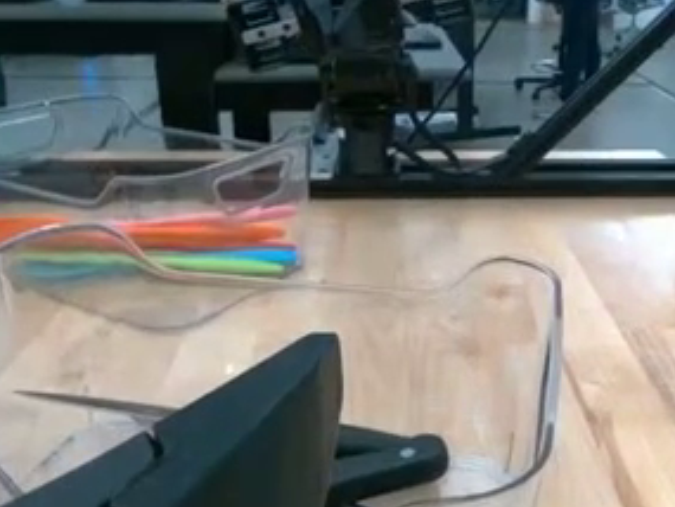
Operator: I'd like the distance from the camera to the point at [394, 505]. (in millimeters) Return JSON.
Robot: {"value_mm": 320}
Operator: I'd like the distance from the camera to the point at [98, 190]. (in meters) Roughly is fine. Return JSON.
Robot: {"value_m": 0.57}
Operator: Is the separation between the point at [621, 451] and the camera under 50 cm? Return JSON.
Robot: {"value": true}
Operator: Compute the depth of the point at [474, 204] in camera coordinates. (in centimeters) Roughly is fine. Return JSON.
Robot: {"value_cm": 72}
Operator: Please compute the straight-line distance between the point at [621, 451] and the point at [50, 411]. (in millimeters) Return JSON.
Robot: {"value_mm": 296}
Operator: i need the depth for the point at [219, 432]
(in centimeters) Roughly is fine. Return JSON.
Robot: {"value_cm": 8}
